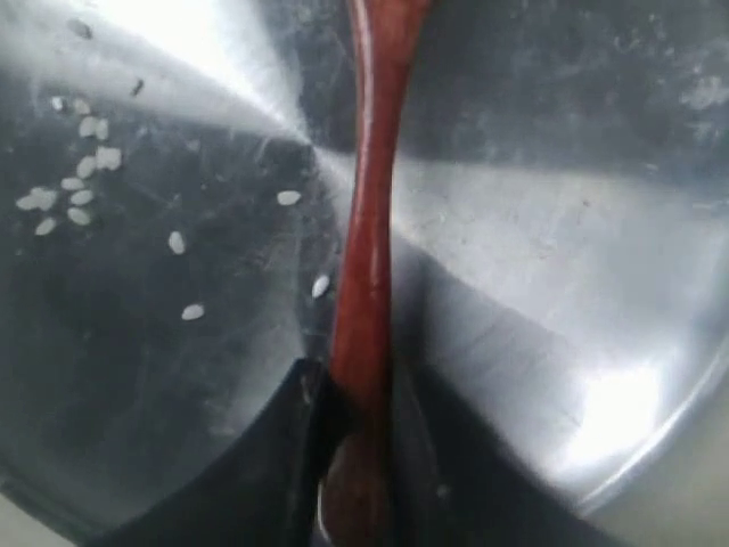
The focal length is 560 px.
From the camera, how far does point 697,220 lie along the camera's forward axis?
0.407ft

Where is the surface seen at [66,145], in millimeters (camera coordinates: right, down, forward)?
(-68, -24, 130)

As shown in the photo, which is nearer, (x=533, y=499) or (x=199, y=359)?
(x=533, y=499)

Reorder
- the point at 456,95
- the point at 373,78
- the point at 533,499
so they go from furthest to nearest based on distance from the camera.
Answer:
the point at 456,95
the point at 373,78
the point at 533,499

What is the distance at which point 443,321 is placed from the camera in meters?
0.133

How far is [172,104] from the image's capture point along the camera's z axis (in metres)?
0.129

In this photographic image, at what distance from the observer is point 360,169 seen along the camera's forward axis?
108 mm

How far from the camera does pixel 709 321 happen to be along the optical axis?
12.3 cm

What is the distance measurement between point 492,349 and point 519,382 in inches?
0.40

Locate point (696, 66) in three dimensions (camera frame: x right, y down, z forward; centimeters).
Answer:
(7.0, -3.9, 12.0)

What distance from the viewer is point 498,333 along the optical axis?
13.3 cm

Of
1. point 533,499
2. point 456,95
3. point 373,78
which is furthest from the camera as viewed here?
point 456,95

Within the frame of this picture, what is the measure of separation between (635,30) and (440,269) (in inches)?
2.60

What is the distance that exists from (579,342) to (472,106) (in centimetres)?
6.0

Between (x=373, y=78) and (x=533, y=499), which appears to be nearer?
(x=533, y=499)

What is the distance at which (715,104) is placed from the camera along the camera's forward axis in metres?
0.120

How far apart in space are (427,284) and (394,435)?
41 millimetres

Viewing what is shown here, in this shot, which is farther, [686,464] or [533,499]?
[686,464]

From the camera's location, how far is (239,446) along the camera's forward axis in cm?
8.2

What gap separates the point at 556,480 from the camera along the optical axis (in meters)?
0.129

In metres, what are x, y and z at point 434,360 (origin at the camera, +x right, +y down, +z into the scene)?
(0.017, 0.027, 0.134)

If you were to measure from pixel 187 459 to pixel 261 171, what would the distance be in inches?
2.84

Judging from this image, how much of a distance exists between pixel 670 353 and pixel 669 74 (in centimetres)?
6.1
